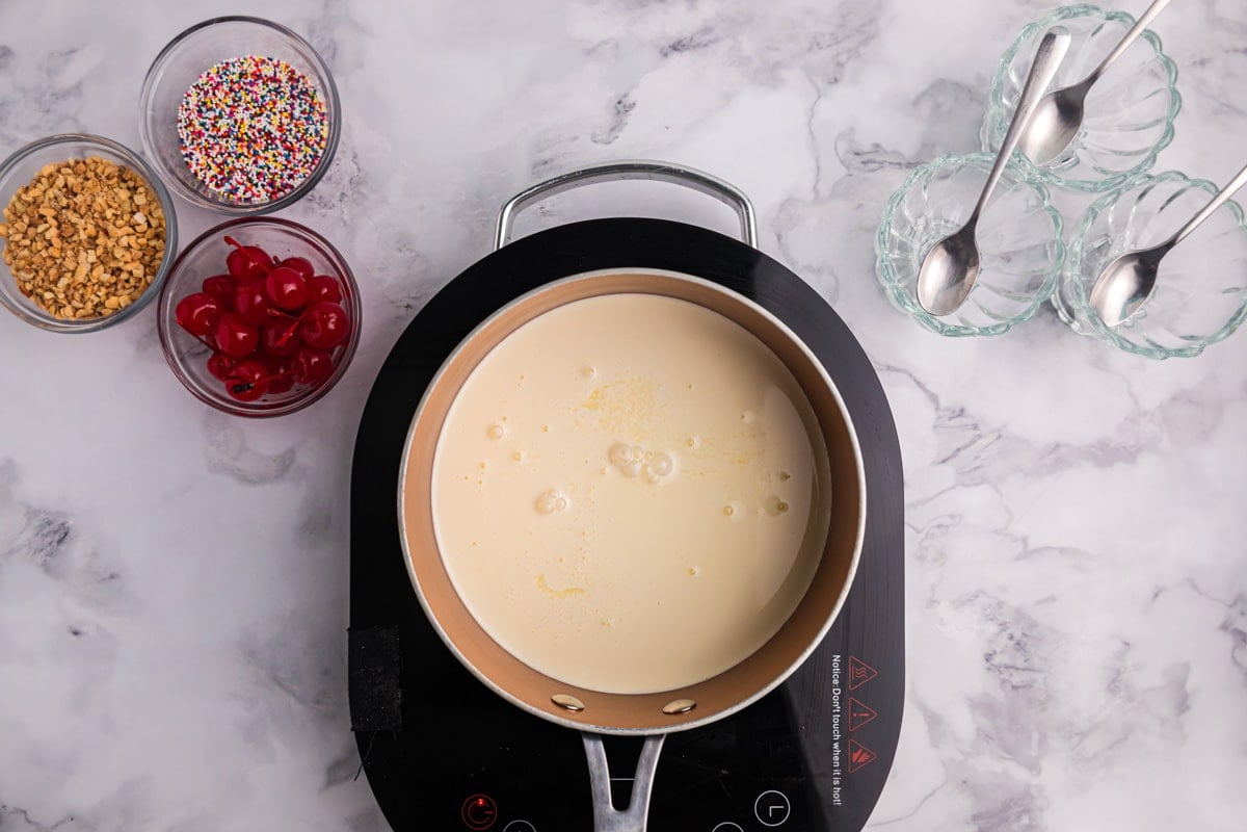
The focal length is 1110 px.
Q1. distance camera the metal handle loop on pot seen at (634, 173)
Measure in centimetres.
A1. 50.9 cm.

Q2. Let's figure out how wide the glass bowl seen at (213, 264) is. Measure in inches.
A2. 3.6 in.

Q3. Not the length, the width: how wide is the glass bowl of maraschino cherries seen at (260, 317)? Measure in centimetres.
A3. 9.0 cm.

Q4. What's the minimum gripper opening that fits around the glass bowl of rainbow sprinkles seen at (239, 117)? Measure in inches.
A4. 3.6 in.

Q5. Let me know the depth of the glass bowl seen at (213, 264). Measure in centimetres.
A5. 51.8 cm.

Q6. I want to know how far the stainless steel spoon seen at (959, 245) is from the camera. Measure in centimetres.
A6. 49.1 cm.

